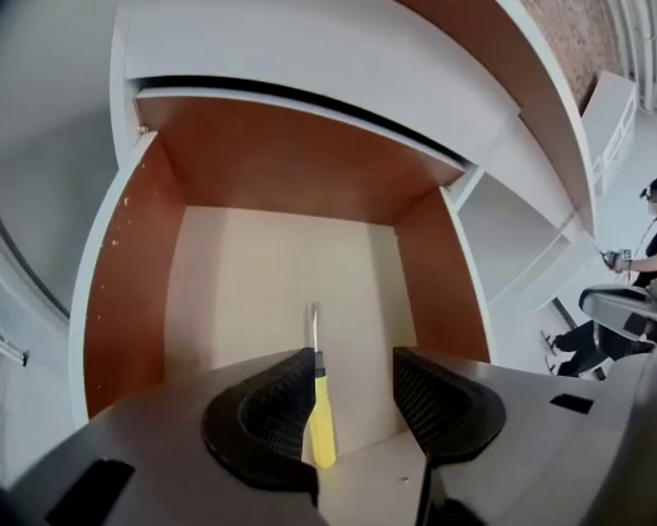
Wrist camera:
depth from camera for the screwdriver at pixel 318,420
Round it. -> 15 centimetres
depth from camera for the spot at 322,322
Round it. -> 19 centimetres
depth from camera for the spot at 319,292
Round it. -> 20 centimetres
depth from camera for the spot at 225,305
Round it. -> 17 centimetres
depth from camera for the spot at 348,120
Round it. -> 11 centimetres
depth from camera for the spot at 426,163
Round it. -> 15 centimetres
